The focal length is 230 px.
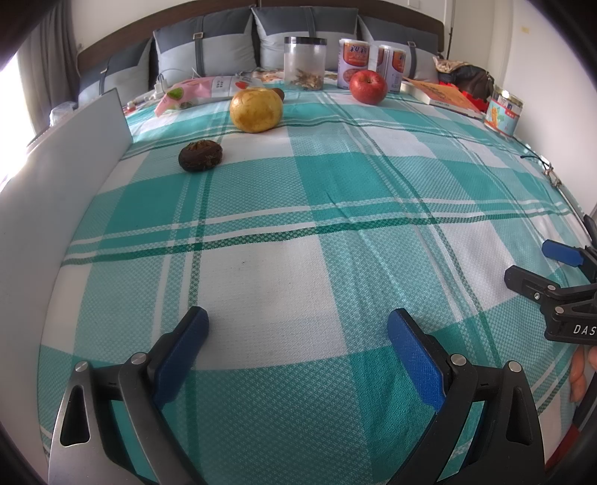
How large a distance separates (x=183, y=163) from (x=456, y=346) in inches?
9.86

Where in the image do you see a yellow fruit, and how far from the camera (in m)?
[256, 109], 0.214 m

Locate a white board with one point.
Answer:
(75, 149)

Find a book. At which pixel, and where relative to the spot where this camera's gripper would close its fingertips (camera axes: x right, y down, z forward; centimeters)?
[443, 95], offset (37.5, -41.9, 26.7)

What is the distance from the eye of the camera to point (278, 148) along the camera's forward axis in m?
0.21

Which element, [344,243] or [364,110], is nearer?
[344,243]

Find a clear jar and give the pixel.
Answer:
(304, 63)

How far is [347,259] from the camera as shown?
0.13 m

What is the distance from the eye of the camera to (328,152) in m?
0.21

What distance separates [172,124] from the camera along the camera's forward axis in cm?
29.1

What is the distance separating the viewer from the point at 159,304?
114 mm

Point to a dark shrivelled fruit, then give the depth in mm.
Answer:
(200,155), 183 mm

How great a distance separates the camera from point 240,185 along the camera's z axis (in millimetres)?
180

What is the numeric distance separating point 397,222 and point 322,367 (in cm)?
10.8

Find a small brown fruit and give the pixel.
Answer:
(279, 93)

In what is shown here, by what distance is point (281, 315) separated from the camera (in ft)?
0.37

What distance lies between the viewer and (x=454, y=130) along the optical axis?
0.30 meters

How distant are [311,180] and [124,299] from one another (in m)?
0.17

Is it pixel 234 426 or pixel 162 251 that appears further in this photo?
pixel 162 251

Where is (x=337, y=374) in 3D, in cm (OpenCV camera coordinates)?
(1.9, 5.9, 9.3)

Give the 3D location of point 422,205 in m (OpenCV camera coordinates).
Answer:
(0.103, -0.034, 0.165)

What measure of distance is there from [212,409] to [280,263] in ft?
0.29

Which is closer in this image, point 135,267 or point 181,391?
point 181,391
